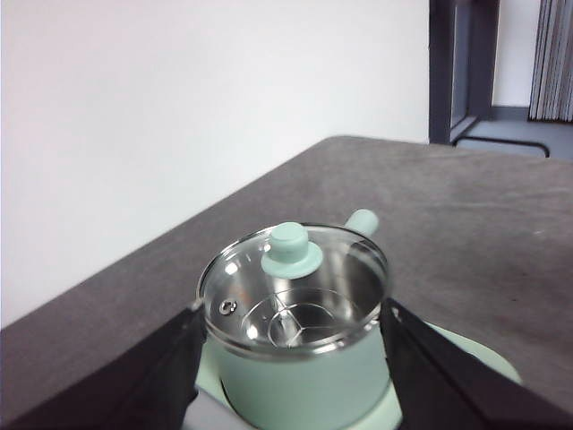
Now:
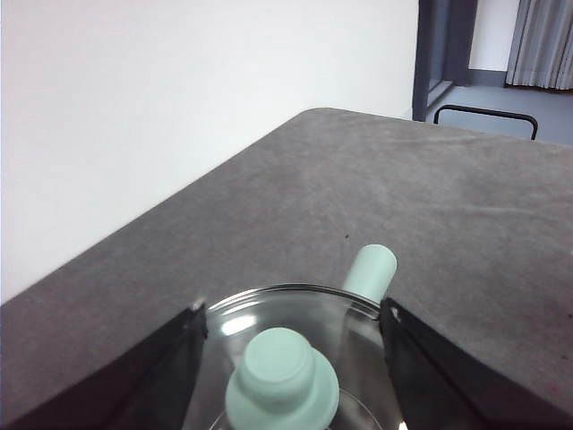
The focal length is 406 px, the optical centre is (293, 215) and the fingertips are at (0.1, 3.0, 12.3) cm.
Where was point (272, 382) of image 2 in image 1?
[285, 239]
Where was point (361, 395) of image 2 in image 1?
[351, 298]
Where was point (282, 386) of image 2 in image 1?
[290, 242]
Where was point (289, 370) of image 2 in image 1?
[294, 236]
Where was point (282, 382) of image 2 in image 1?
[290, 240]
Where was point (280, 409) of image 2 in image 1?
[289, 259]
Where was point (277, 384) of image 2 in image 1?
[288, 240]
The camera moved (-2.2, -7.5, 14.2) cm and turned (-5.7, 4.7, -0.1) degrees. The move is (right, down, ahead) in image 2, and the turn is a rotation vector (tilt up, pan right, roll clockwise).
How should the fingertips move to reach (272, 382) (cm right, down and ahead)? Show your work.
Match in image 1: (285, 239)
Lens distortion: small
Without the rotation = (285, 239) rotated by (5.7, -4.7, 0.1) degrees = (252, 199)
Disparity in y = 199 − 382 = -183 px
Pixels from centre = 199 − 215 = -16 px
Depth = (focal length × move down − pixels from centre × move ahead) / disparity = (406 × (-7.5) − (-16) × 14.2) / (-183) = (-3045 − (-227.2)) / (-183) = -2817.8 / (-183) = 15.4 cm
Right of the camera = (x − centre x) × depth / focal length = (272 − 293) × 15.4 / 406 = -0.8 cm
Down from the camera = (y − centre y) × depth / focal length = (382 − 215) × 15.4 / 406 = 6.3 cm
Offset = (right, down, depth) − fingertips = (-0.8, 6.3, 15.4) − (0.1, 3.0, 12.3) = (-0.9, 3.3, 3.1) cm
Between the fingers? no
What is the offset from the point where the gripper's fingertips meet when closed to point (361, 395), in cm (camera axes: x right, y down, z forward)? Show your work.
Match in image 1: (351, 298)
Lens distortion: small
Without the rotation = (351, 298) rotated by (5.7, -4.7, 0.1) degrees = (317, 256)
Disparity in y = 256 − 395 = -139 px
Pixels from centre = 256 − 215 = 41 px
Depth = (focal length × move down − pixels from centre × move ahead) / disparity = (406 × (-7.5) − 41 × 14.2) / (-139) = (-3045 − 582.2) / (-139) = -3627.2 / (-139) = 26.1 cm
Right of the camera = (x − centre x) × depth / focal length = (361 − 293) × 26.1 / 406 = 4.4 cm
Down from the camera = (y − centre y) × depth / focal length = (395 − 215) × 26.1 / 406 = 11.6 cm
Offset = (right, down, depth) − fingertips = (4.4, 11.6, 26.1) − (0.1, 3.0, 12.3) = (4.3, 8.6, 13.8) cm
Between the fingers? no
